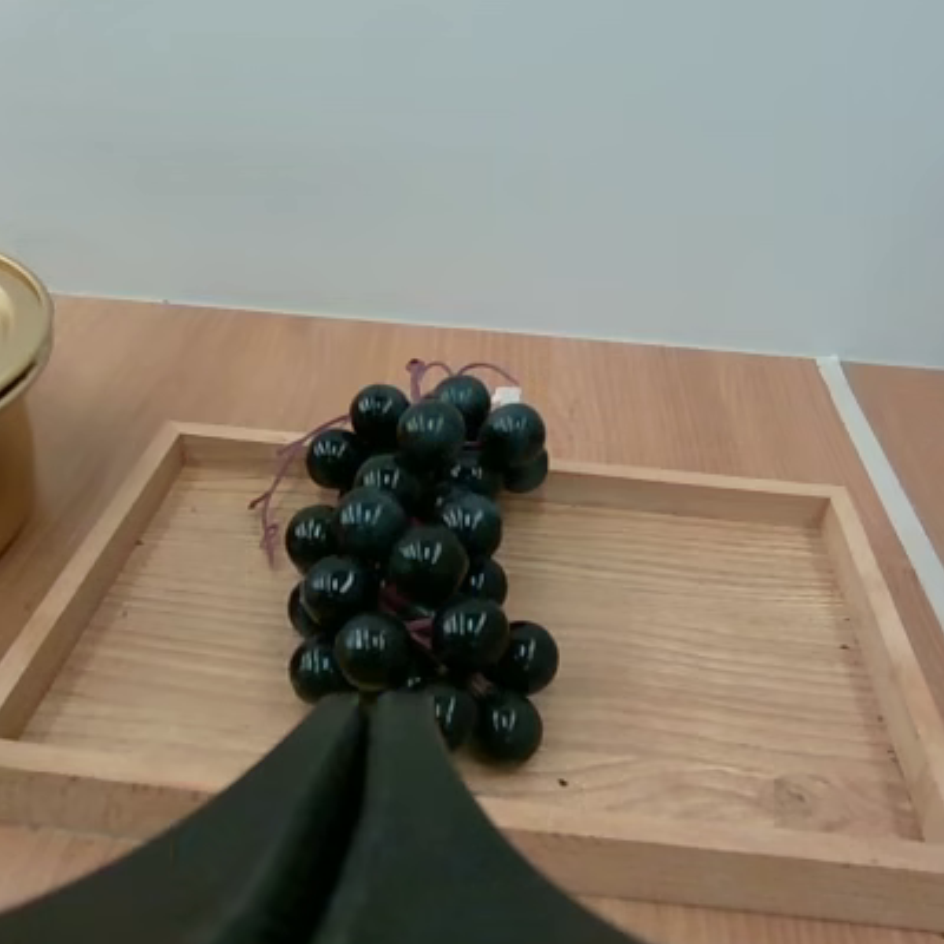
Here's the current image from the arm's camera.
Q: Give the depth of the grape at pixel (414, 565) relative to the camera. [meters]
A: The grape at pixel (414, 565) sits about 0.249 m away.
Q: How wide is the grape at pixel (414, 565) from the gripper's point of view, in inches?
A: I'd say 0.8 in.
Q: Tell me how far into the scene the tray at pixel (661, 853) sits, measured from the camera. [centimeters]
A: Depth: 22.1 cm.
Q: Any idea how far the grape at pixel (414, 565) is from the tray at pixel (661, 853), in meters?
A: Looks like 0.095 m.
